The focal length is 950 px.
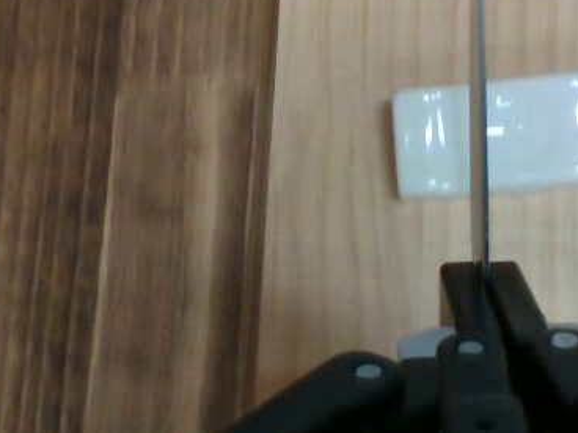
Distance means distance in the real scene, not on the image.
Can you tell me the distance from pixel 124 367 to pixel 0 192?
0.242 ft

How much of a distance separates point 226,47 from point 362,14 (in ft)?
0.387

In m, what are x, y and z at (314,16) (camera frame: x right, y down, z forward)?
(0.011, -0.087, 0.412)

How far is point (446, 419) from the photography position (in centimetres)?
12.0

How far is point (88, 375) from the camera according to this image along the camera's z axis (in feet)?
0.974

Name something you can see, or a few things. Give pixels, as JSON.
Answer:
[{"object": "blade", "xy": [478, 63]}]

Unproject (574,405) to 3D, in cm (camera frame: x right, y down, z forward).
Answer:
(3.8, 2.5, 12.6)

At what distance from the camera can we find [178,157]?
303 millimetres

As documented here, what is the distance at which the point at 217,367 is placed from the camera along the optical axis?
0.941 feet

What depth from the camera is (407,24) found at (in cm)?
40.1

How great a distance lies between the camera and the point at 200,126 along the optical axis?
0.994 ft

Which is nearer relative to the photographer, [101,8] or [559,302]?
[101,8]

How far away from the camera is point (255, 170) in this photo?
11.70 inches

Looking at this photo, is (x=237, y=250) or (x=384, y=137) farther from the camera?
(x=384, y=137)

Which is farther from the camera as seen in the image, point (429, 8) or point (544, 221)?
point (429, 8)

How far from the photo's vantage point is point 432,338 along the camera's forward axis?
0.530ft

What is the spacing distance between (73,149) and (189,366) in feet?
0.268

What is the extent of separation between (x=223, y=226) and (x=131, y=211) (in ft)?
0.103
